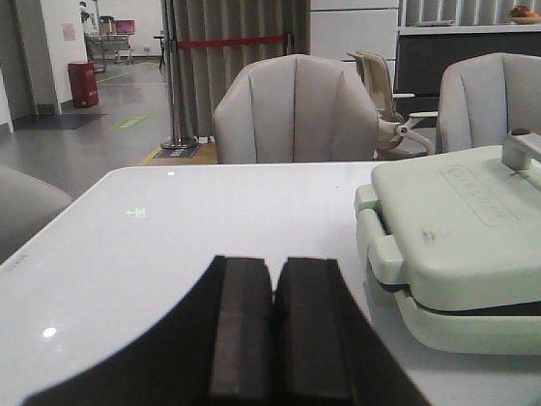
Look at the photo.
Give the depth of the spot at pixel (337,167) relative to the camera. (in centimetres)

90.1 centimetres

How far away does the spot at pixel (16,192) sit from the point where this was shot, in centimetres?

72.4 centimetres

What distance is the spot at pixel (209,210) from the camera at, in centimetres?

72.0 centimetres

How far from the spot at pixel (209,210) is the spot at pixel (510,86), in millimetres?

910 millimetres

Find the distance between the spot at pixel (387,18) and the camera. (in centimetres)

238.6 centimetres

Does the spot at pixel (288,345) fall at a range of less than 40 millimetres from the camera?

no

